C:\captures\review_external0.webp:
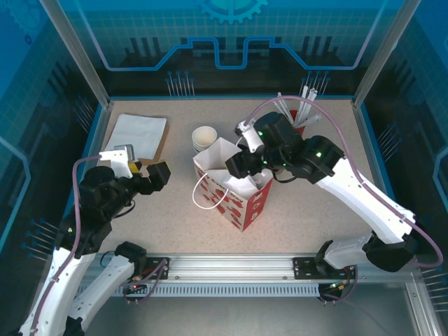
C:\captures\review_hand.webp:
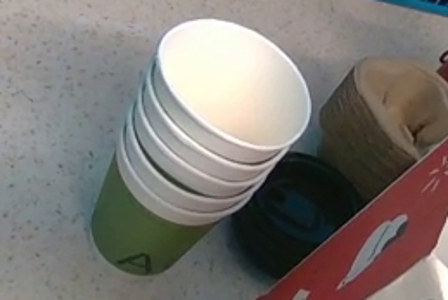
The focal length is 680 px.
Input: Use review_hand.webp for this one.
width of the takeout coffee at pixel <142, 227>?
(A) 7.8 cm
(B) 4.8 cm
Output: (A)
